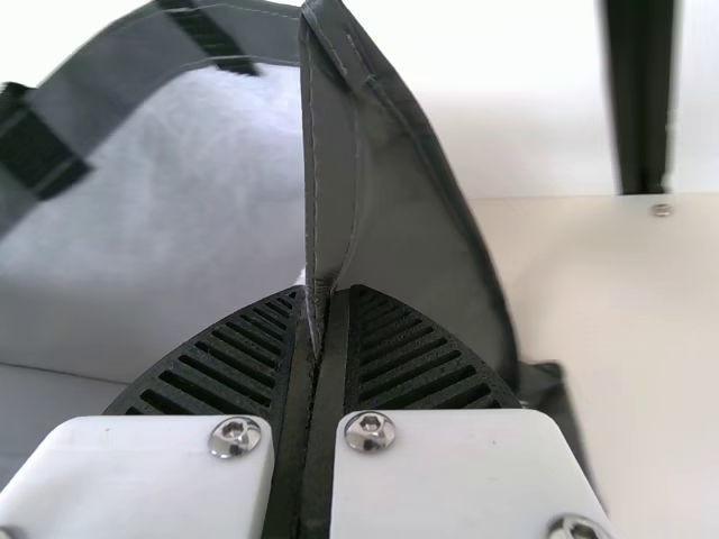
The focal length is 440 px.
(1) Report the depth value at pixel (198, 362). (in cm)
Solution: 8.6
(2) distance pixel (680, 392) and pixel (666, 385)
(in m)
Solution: 0.009
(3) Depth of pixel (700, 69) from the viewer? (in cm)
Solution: 29.4
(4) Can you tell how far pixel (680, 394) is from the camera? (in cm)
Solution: 33.9
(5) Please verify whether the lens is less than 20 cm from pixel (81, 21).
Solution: no
